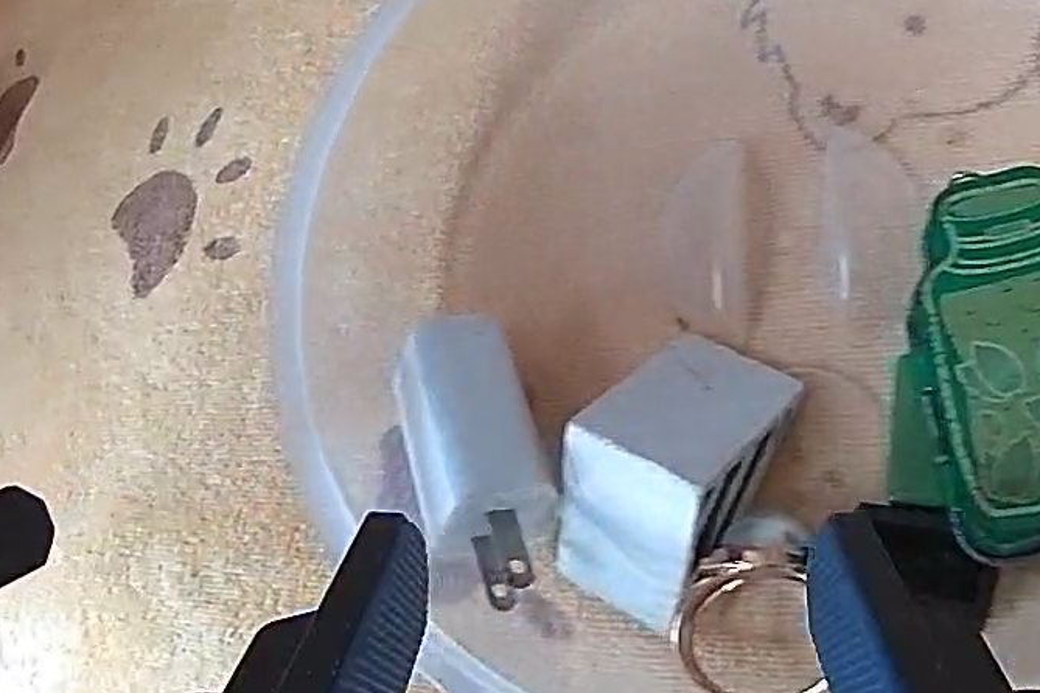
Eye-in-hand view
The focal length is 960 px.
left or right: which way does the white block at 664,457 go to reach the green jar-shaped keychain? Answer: right
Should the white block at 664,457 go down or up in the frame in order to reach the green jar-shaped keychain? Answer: up
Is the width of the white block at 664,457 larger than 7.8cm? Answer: no
